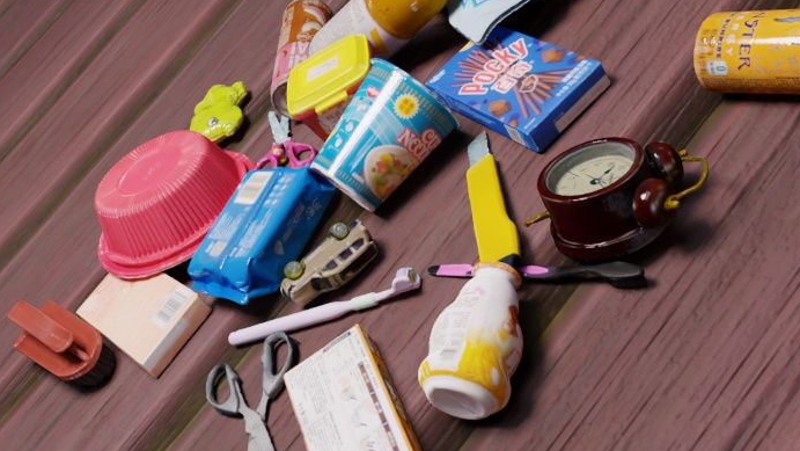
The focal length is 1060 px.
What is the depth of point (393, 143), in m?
0.886
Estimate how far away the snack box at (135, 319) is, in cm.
104.6
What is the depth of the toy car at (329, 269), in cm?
90.1
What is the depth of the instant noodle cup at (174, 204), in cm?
109.8
